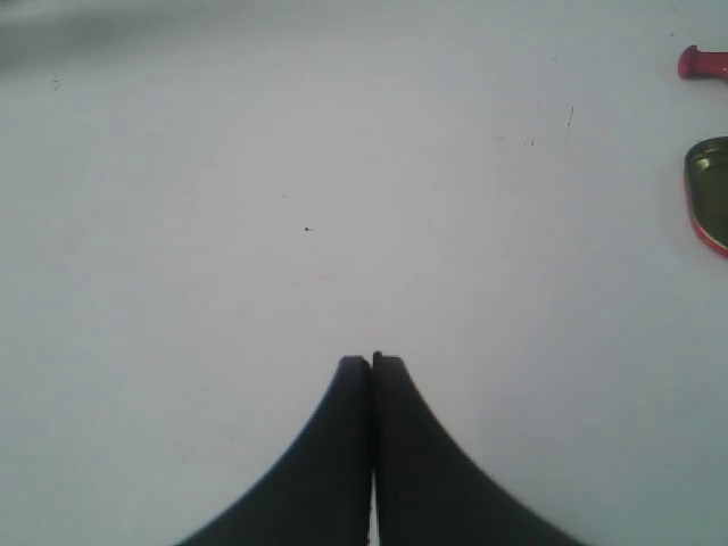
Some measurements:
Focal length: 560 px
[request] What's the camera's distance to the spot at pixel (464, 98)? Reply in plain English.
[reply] It's roughly 36.1 cm from the lens.
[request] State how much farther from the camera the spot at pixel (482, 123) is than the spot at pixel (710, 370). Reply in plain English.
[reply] Around 11.5 cm deeper.
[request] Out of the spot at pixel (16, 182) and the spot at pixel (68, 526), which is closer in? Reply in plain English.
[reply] the spot at pixel (68, 526)
